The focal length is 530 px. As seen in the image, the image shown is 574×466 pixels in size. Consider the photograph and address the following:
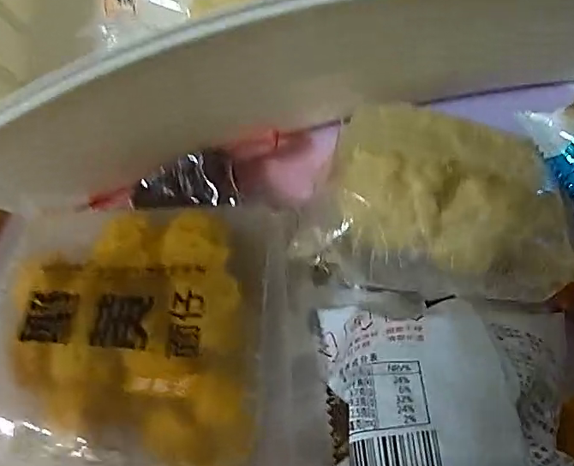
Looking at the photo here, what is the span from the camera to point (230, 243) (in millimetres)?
162

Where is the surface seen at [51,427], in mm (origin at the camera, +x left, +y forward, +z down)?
(65, 124, 46)

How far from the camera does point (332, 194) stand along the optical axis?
0.168 meters

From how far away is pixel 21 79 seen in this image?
8.87 inches

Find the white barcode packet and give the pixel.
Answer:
(432, 454)

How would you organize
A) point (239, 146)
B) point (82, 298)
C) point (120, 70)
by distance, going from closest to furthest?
1. point (120, 70)
2. point (82, 298)
3. point (239, 146)

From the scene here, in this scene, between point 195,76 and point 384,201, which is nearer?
point 195,76

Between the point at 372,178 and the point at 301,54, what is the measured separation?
4.6 centimetres

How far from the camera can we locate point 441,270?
15.9cm

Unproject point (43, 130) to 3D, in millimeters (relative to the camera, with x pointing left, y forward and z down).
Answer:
(69, 135, -31)

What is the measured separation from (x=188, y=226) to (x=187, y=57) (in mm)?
57

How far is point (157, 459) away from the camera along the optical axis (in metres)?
0.123

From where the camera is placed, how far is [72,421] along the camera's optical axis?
12.5 centimetres

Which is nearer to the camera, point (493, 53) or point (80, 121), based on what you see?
point (80, 121)

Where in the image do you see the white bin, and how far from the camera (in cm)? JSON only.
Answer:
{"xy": [295, 26], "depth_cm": 12.3}

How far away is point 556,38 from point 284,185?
0.369ft

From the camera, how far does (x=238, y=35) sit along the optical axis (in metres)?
0.121

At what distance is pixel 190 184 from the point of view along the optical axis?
0.191m

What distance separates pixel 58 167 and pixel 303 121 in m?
0.089
